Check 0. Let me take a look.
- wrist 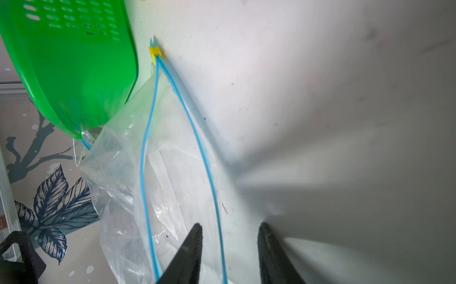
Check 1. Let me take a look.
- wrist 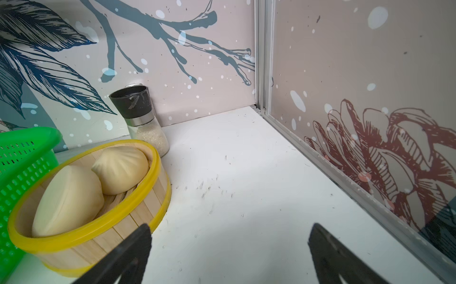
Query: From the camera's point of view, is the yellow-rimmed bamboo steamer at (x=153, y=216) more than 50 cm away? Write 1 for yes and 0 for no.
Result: 0
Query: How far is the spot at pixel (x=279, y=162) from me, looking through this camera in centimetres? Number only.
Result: 29.5
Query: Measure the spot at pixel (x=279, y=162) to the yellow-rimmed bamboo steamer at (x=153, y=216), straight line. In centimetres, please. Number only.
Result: 21.7
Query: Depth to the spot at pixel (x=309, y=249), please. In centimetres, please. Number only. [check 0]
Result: 7.5
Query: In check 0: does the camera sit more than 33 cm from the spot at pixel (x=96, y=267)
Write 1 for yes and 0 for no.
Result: 1
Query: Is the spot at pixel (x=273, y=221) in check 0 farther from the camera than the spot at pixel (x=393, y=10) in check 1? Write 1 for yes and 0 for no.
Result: 0
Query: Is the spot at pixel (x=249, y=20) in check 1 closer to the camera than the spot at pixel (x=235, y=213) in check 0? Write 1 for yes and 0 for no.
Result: 0
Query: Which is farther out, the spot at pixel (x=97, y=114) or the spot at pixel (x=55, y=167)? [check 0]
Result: spot at pixel (x=55, y=167)
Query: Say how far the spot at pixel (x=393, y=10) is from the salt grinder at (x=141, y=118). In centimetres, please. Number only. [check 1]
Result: 38.3
